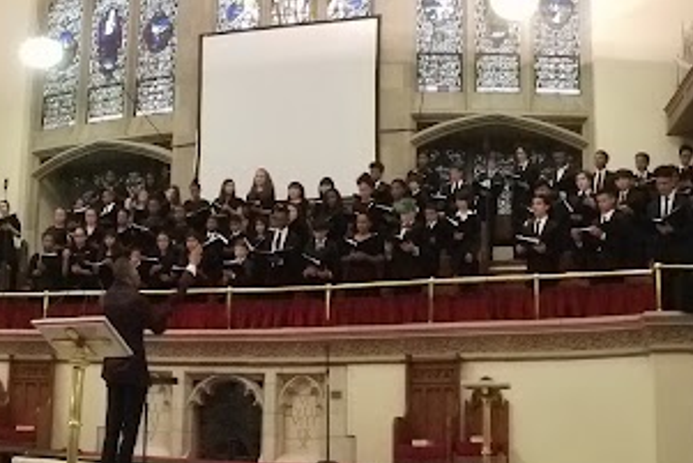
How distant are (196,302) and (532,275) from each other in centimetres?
351

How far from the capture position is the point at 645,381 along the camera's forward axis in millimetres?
9096

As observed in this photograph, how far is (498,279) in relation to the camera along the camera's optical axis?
385 inches

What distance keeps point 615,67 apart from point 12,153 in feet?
27.7

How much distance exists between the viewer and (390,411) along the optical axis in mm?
10262

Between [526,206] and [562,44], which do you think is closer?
[526,206]

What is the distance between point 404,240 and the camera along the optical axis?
35.4 feet

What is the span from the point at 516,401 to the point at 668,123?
5.21m

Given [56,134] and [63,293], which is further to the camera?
[56,134]

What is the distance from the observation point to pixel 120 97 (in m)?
15.9

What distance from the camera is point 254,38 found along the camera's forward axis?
14.9 m

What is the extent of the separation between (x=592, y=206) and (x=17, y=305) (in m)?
6.29

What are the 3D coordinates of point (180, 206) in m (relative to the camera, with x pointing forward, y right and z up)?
(12.69, -1.86, 0.29)

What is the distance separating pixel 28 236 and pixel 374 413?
7571mm

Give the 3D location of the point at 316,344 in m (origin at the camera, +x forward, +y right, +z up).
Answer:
(10.60, -0.28, -1.04)

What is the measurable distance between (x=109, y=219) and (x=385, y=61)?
4240mm

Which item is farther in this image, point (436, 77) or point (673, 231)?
point (436, 77)

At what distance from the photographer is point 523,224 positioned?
10964 mm

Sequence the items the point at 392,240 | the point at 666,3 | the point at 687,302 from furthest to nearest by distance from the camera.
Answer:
the point at 666,3
the point at 392,240
the point at 687,302

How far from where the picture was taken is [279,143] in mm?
14381

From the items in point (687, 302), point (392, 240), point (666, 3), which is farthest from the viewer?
point (666, 3)

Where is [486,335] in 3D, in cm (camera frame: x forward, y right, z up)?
(989, 123, -90)

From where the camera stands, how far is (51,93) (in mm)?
16414
